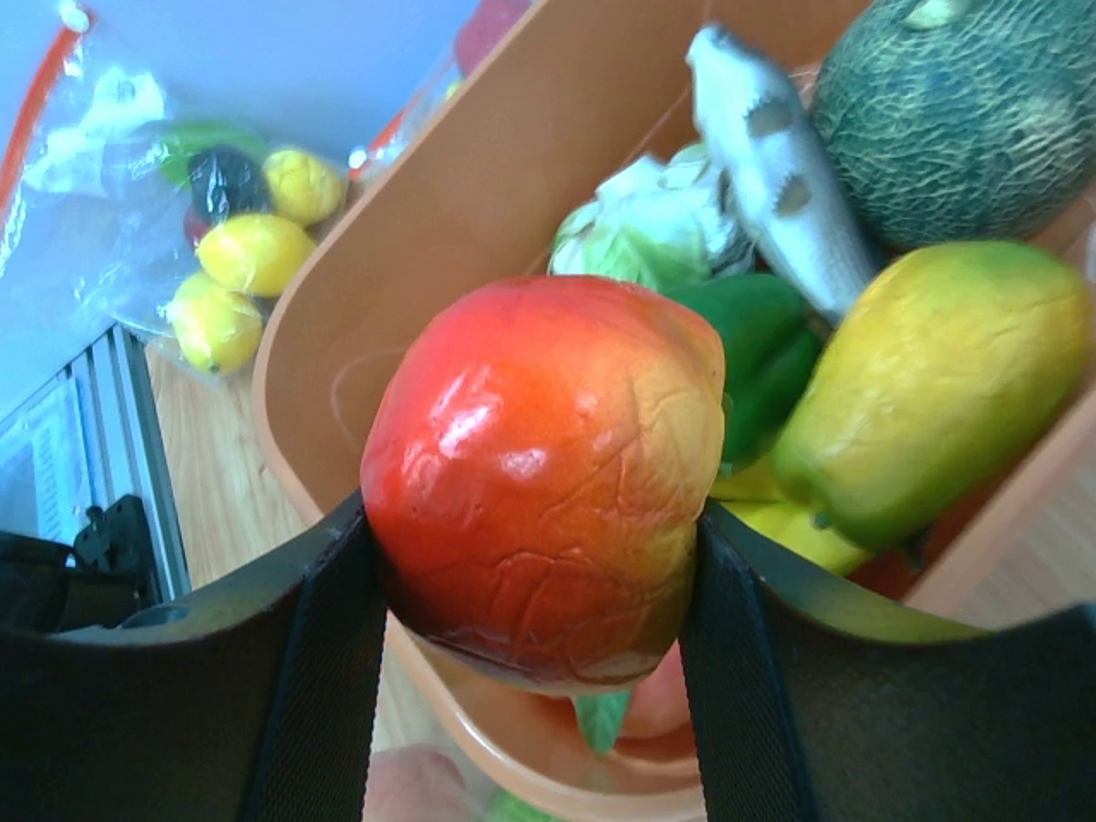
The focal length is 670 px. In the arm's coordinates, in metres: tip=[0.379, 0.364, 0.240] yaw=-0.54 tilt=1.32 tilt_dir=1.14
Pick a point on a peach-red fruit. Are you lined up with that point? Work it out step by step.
Peach-red fruit: at (540, 463)
Spot straight below the gripper: (535, 498)
Gap right in the picture: about 0.021 m
Gap up in the picture: about -0.010 m (measured in the arm's xy plane; from this camera angle, the point appears above the landing spot)
Picture right, in the arm's axes = (cos(yaw), sin(yaw)) = (cos(-0.54), sin(-0.54)) = (0.858, -0.514)
Picture up, in the arm's axes = (-sin(yaw), cos(yaw)) = (0.514, 0.858)
Move = gap right * picture right + gap up * picture up = 0.021 * (0.858, -0.514) + (-0.010) * (0.514, 0.858) = (0.013, -0.019) m
Target = tip + move = (0.379, 0.364) + (0.013, -0.019) = (0.392, 0.345) m
Distance to move = sqrt(0.013^2 + (-0.019)^2) = 0.023 m
Lined up (within 0.02 m)? 0.023 >= 0.02, so no
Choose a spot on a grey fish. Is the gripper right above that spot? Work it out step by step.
Grey fish: at (780, 163)
Spot straight below the gripper: (535, 498)
Gap right in the picture: about 0.067 m
Gap up in the picture: about 0.152 m
Picture right, in the arm's axes = (cos(yaw), sin(yaw)) = (cos(-0.54), sin(-0.54)) = (0.858, -0.514)
Picture up, in the arm's axes = (-sin(yaw), cos(yaw)) = (0.514, 0.858)
Move = gap right * picture right + gap up * picture up = 0.067 * (0.858, -0.514) + 0.152 * (0.514, 0.858) = (0.136, 0.096) m
Target = tip + move = (0.379, 0.364) + (0.136, 0.096) = (0.515, 0.460) m
Distance to move = sqrt(0.136^2 + 0.096^2) = 0.166 m
Lined up (within 0.02 m)? 0.166 >= 0.02, so no
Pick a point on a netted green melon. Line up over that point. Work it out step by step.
Netted green melon: at (968, 112)
Spot straight below the gripper: (535, 498)
Gap right in the picture: about 0.134 m
Gap up in the picture: about 0.156 m
Picture right, in the arm's axes = (cos(yaw), sin(yaw)) = (cos(-0.54), sin(-0.54)) = (0.858, -0.514)
Picture up, in the arm's axes = (-sin(yaw), cos(yaw)) = (0.514, 0.858)
Move = gap right * picture right + gap up * picture up = 0.134 * (0.858, -0.514) + 0.156 * (0.514, 0.858) = (0.195, 0.065) m
Target = tip + move = (0.379, 0.364) + (0.195, 0.065) = (0.574, 0.429) m
Distance to move = sqrt(0.195^2 + 0.065^2) = 0.206 m
Lined up before the move (within 0.02 m)? 0.206 >= 0.02, so no
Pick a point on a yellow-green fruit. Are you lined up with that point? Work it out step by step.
Yellow-green fruit: at (934, 394)
Spot straight below the gripper: (535, 498)
Gap right in the picture: about 0.093 m
Gap up in the picture: about 0.036 m
Picture right, in the arm's axes = (cos(yaw), sin(yaw)) = (cos(-0.54), sin(-0.54)) = (0.858, -0.514)
Picture up, in the arm's axes = (-sin(yaw), cos(yaw)) = (0.514, 0.858)
Move = gap right * picture right + gap up * picture up = 0.093 * (0.858, -0.514) + 0.036 * (0.514, 0.858) = (0.098, -0.017) m
Target = tip + move = (0.379, 0.364) + (0.098, -0.017) = (0.477, 0.347) m
Distance to move = sqrt(0.098^2 + (-0.017)^2) = 0.099 m
Lined up (within 0.02 m)? 0.099 >= 0.02, so no
